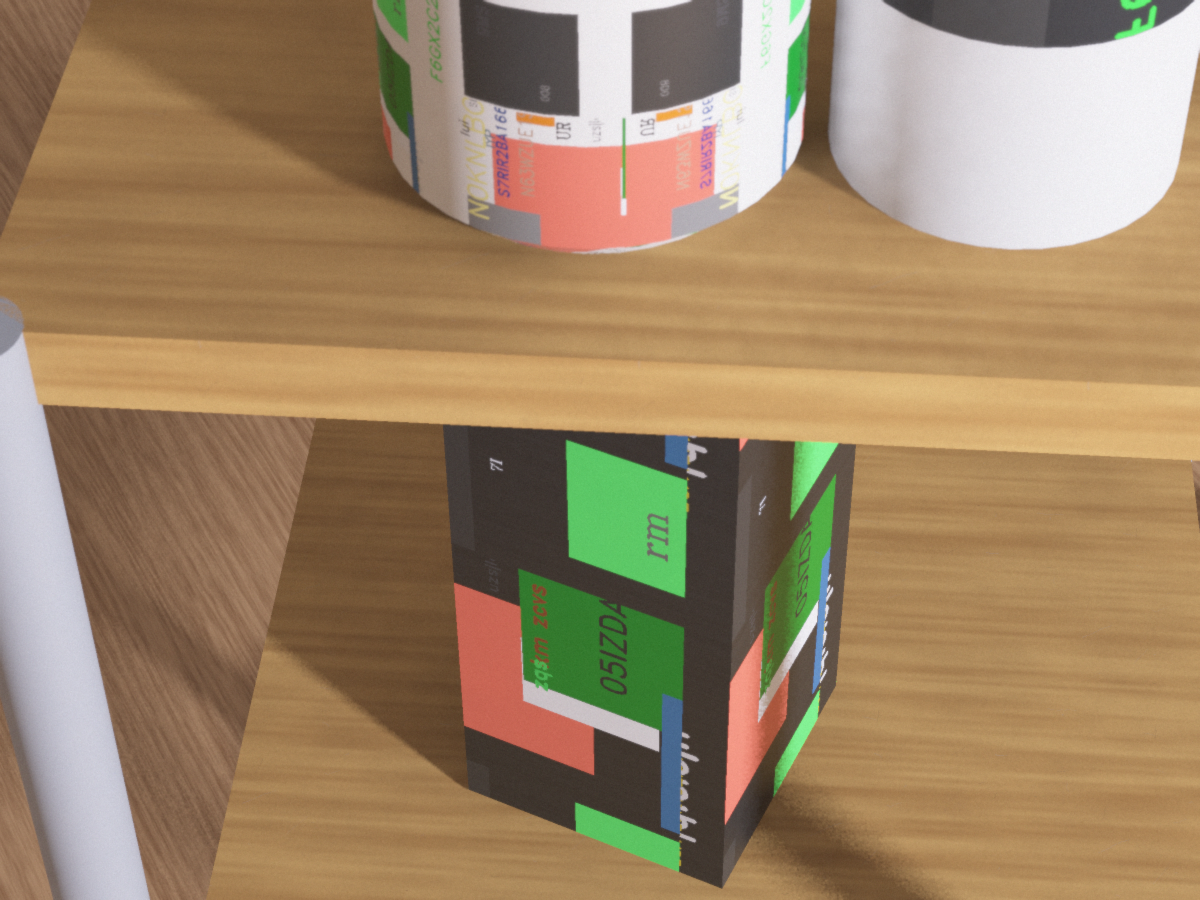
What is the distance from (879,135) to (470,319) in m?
0.074

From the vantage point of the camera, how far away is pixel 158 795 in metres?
0.963

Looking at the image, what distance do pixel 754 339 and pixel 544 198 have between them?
0.040m

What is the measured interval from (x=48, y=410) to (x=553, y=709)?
0.561 m

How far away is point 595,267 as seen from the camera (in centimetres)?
42.4

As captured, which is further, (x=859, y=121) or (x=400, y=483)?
(x=400, y=483)

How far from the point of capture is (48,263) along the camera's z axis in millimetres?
426

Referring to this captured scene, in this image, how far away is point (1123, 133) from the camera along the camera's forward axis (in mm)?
414

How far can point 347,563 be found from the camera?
701mm

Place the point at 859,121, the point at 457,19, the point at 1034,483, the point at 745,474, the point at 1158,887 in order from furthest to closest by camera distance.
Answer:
the point at 1034,483
the point at 1158,887
the point at 745,474
the point at 859,121
the point at 457,19

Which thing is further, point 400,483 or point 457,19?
point 400,483

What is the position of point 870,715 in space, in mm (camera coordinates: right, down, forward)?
(69, 68, 661)

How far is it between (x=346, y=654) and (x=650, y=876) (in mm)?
106

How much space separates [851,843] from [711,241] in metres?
0.246

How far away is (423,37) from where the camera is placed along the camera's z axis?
1.322 feet

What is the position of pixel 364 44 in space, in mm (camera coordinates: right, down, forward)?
(-43, -73, 469)

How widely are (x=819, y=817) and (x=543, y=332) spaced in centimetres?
25.8

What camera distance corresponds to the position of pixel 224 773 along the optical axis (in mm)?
970

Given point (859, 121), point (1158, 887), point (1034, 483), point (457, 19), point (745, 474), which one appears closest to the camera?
point (457, 19)

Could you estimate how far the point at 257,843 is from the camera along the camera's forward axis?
634 mm

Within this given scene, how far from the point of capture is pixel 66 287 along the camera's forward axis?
42.2 cm

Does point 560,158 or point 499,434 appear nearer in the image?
point 560,158

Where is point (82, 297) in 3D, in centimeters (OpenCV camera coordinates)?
(-8.4, -2.5, 42.0)
